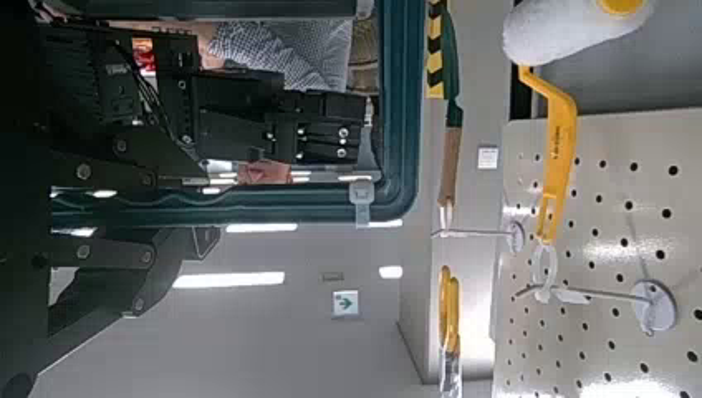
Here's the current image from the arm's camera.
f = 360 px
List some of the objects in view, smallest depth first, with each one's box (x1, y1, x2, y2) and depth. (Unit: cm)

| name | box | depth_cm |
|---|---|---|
| yellow handled tool | [518, 66, 578, 244] | 21.7 |
| metal pegboard hook | [515, 280, 679, 337] | 24.8 |
| white perforated pegboard | [493, 109, 702, 398] | 26.5 |
| yellow handled tool | [439, 265, 460, 353] | 40.9 |
| ceiling light | [379, 265, 404, 279] | 358.8 |
| ceiling light | [174, 272, 285, 289] | 368.9 |

